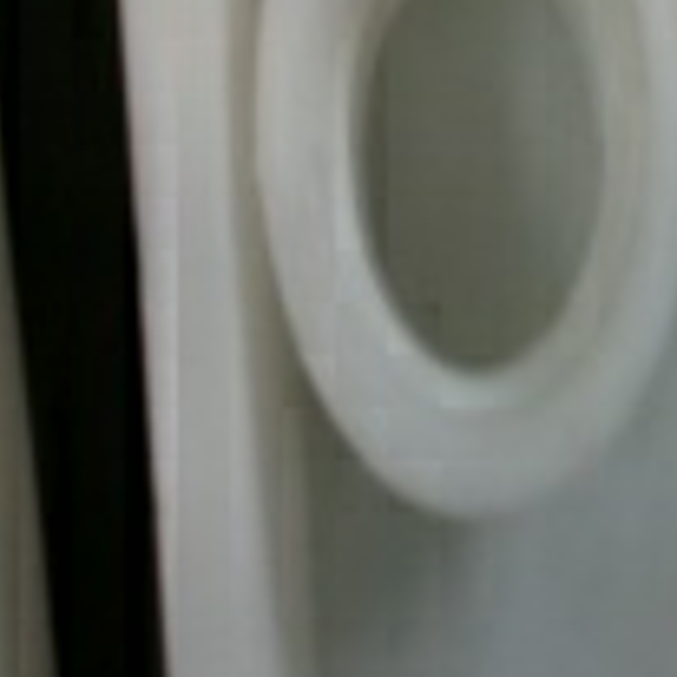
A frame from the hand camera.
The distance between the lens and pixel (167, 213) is 8.5 cm.
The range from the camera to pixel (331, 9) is 8.7 cm.
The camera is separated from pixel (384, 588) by 10.4 cm.
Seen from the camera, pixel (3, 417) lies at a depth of 10.9 cm.
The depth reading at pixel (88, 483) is 10.3 cm.
